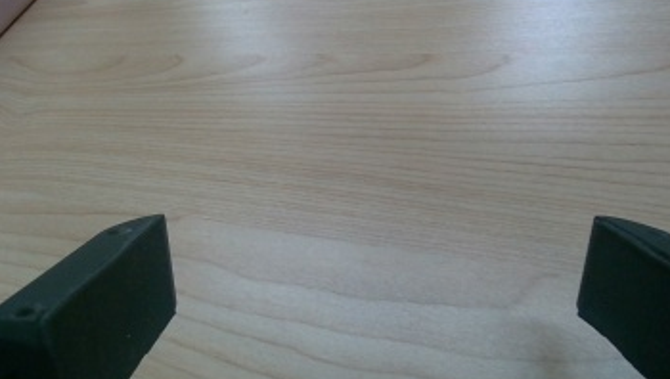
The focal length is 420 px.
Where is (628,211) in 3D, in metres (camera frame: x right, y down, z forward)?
(0.092, 0.007, 0.128)

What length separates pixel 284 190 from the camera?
0.164 m

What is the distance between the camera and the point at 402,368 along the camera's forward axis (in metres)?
0.119

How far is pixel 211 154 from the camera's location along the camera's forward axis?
0.185 m

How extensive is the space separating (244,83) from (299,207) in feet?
0.270

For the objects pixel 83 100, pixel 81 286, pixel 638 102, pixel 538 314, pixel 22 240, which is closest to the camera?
pixel 81 286

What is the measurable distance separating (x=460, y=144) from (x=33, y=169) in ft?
0.673

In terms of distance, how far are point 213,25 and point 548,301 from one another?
0.723 ft

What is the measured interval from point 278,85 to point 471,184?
0.341 ft

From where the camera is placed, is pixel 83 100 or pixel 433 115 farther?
pixel 83 100

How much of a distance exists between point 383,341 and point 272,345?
36 millimetres

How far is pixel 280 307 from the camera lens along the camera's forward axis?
13.8cm

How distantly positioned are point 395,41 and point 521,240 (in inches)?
4.44

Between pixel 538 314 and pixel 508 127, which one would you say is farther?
pixel 508 127

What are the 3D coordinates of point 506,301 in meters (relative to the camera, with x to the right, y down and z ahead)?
(0.051, 0.033, 0.122)

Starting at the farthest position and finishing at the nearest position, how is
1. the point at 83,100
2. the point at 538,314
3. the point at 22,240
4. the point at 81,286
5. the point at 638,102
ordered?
the point at 83,100 → the point at 22,240 → the point at 638,102 → the point at 538,314 → the point at 81,286

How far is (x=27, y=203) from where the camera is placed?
196mm

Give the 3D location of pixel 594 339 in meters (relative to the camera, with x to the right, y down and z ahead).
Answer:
(0.071, 0.041, 0.111)

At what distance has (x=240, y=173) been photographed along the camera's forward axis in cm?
17.5

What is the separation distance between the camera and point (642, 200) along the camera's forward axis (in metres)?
0.129

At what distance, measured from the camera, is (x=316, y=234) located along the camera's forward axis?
15.0cm

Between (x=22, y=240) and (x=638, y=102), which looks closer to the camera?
(x=638, y=102)

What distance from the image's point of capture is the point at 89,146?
0.684 ft
